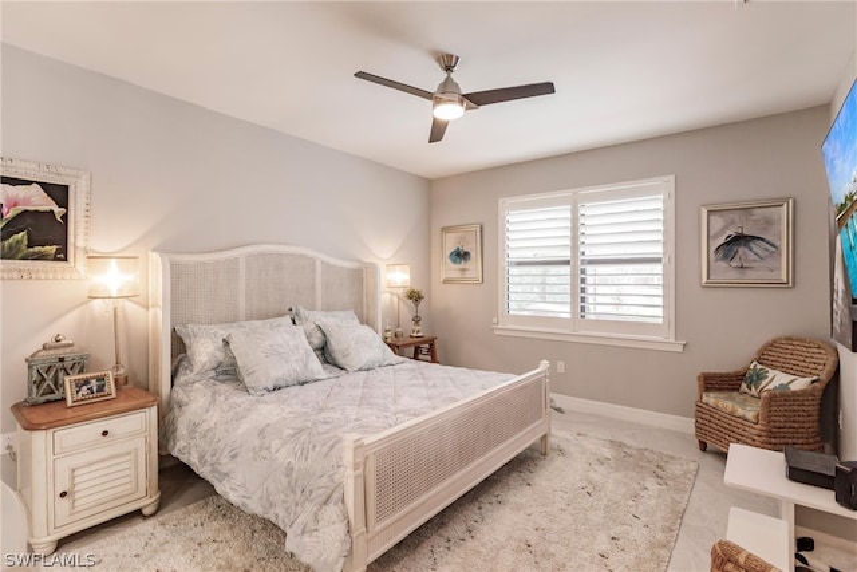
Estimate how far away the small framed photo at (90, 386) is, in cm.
242.2
